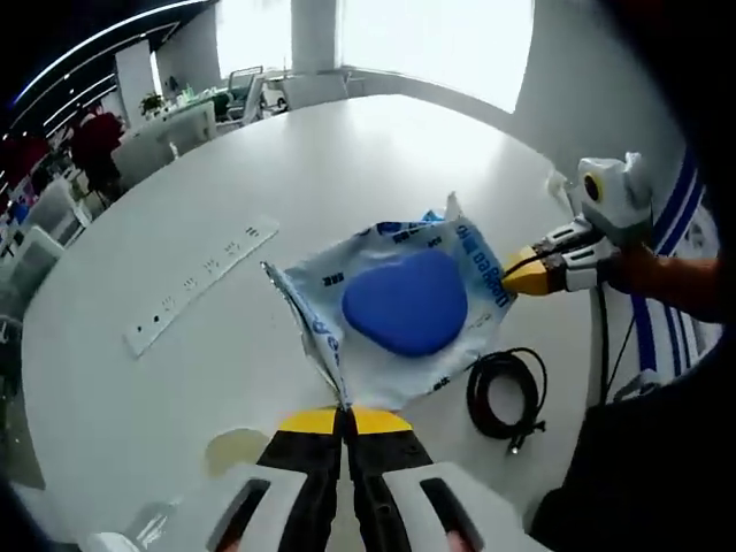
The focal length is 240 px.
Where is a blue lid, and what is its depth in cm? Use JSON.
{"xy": [407, 304], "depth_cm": 15.7}
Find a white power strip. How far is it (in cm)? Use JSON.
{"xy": [152, 322], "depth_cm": 26.7}
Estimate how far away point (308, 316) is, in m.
0.117
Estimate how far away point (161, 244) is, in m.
0.352
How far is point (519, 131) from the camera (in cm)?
125.7
